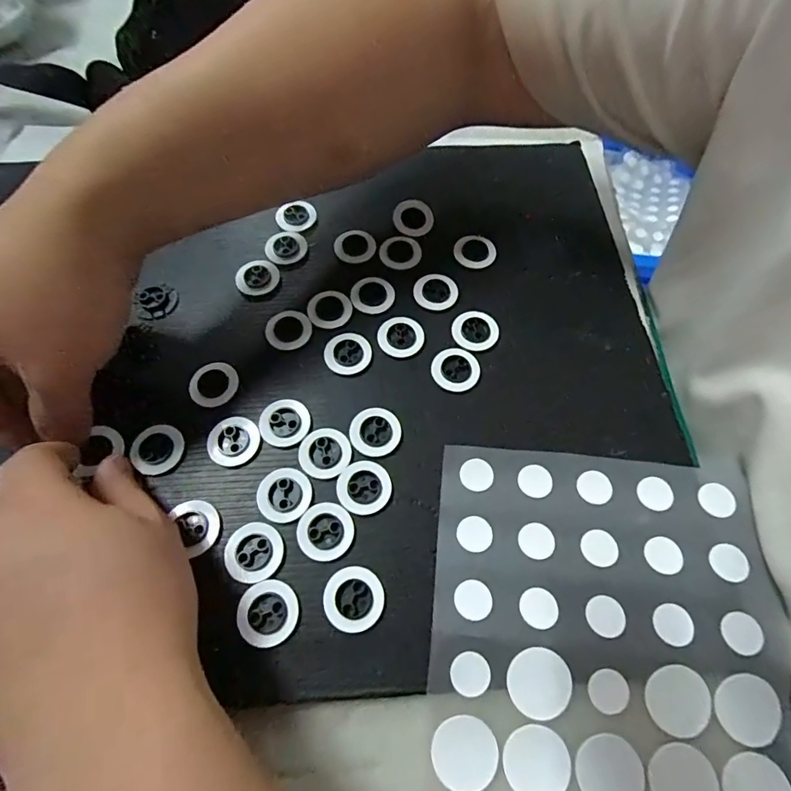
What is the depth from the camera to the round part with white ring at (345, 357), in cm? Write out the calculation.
Opposite edges: (323, 354), (372, 354)
Real size parallel to the image plane: about 3.0 cm
Size in pixels = 372 - 323 = 49 px
Focal length: about 460 px
Depth = focal length * real size / size in pixels = 460 * 3.0 / 49 = 28.2 cm
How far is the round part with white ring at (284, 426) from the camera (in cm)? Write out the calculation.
Opposite edges: (258, 424), (311, 423)
Real size parallel to the image plane: about 3.0 cm
Size in pixels = sqrt((311 - 258)^2 + (424 - 423)^2) = 53 px
Depth = focal length * real size / size in pixels = 460 * 3.0 / 53 = 26.0 cm
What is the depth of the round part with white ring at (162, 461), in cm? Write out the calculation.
Opposite edges: (129, 451), (185, 451)
Real size parallel to the image plane: about 3.1 cm
Size in pixels = 185 - 129 = 56 px
Depth = focal length * real size / size in pixels = 460 * 3.1 / 56 = 25.5 cm
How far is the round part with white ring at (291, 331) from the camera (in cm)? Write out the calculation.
Opposite edges: (264, 331), (312, 331)
Real size parallel to the image plane: about 3.0 cm
Size in pixels = 312 - 264 = 48 px
Depth = focal length * real size / size in pixels = 460 * 3.0 / 48 = 28.8 cm
